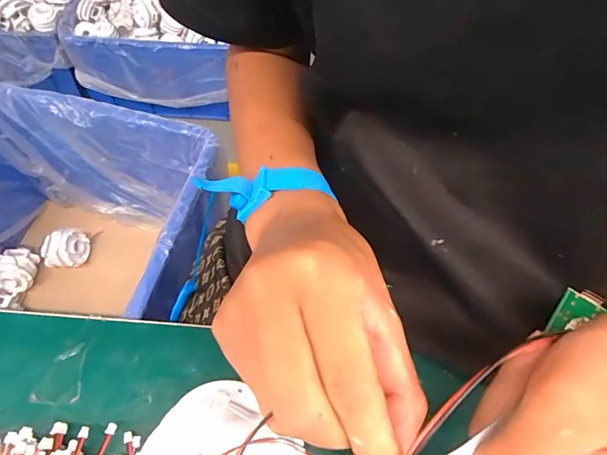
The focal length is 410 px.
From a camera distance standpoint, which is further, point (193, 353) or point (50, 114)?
point (50, 114)

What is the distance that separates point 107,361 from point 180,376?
1.78 inches

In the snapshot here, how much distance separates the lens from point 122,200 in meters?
0.744

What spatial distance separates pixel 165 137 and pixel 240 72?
29.7cm

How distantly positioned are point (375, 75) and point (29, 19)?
1.258m

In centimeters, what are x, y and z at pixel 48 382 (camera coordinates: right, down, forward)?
(-15.0, 9.1, 23.0)

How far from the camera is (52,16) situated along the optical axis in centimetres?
110.2

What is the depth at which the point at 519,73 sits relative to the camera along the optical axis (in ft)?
0.643

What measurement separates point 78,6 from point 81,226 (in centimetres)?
80.3

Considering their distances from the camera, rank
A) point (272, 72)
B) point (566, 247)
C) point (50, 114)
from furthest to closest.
point (50, 114) > point (272, 72) > point (566, 247)

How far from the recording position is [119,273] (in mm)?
749

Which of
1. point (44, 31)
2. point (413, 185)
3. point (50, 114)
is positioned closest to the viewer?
point (413, 185)

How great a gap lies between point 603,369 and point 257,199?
16.9 centimetres

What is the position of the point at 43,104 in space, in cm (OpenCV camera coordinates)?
(-38.4, -18.1, 57.9)

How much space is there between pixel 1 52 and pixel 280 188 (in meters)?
1.372

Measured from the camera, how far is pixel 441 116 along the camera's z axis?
237 mm

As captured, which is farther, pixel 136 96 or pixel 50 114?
pixel 136 96

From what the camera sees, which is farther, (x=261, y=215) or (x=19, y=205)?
(x=19, y=205)

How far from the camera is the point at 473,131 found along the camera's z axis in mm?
233

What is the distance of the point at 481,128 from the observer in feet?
0.750

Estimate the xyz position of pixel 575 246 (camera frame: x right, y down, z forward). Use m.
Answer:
(0.142, 0.010, 0.230)

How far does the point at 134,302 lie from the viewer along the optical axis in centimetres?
43.7

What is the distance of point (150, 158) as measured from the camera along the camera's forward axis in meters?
0.626
